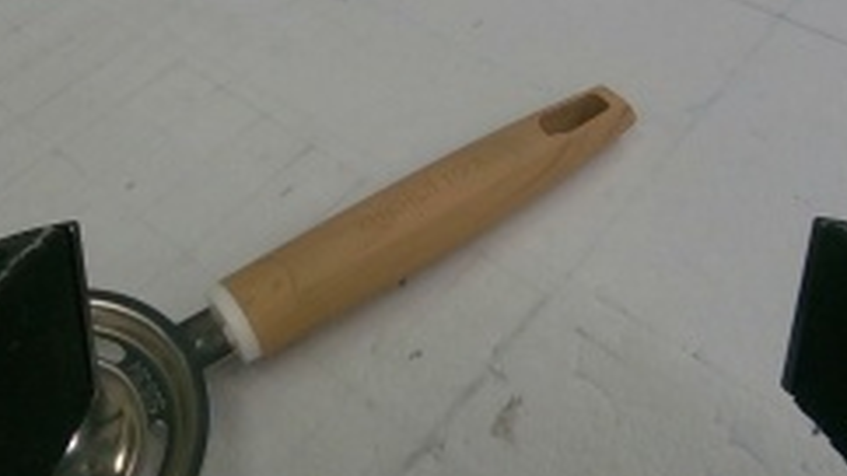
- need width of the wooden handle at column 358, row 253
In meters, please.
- Roughly 0.020 m.
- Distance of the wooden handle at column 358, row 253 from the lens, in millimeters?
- Estimated at 173 mm.
